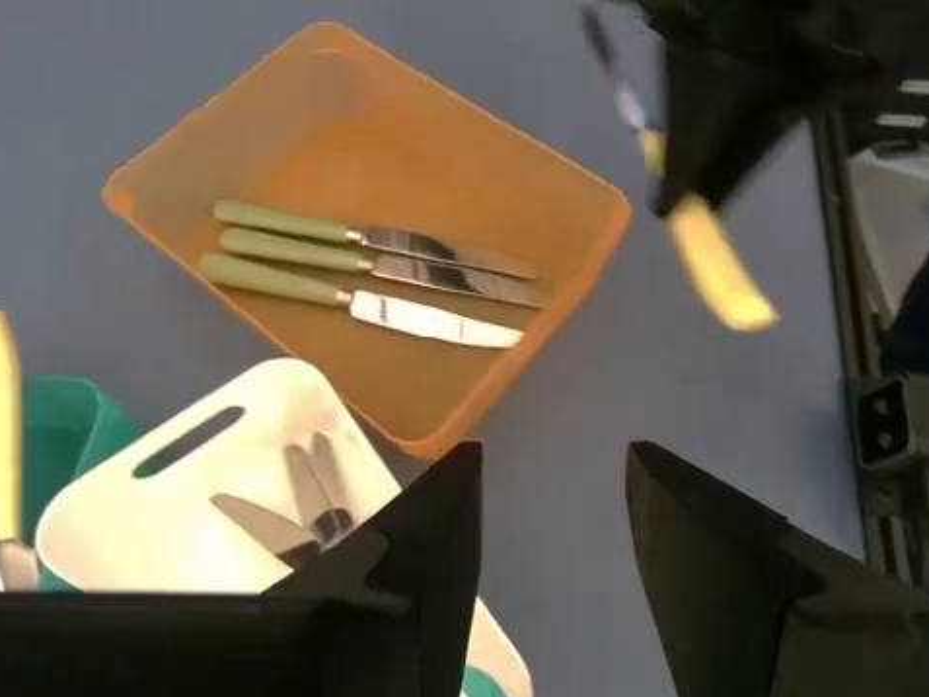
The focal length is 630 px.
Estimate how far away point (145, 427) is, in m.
0.37
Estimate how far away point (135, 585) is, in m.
0.29
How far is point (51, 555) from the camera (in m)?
0.27
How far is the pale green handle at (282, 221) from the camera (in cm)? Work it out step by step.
Real size ≈ 8.9 cm
Opposite edges: (216, 209), (348, 233)
Size in the image = √((348 - 216)² + (233 - 209)²) = 134 px
Depth = focal length × real size / size in the image = 630 × 8.9 / 134 = 41.8 cm
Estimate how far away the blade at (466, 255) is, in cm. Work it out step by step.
Real size ≈ 11.1 cm
Opposite edges: (362, 235), (528, 268)
Size in the image = √((528 - 362)² + (268 - 235)²) = 169 px
Depth = focal length × real size / size in the image = 630 × 11.1 / 169 = 41.4 cm
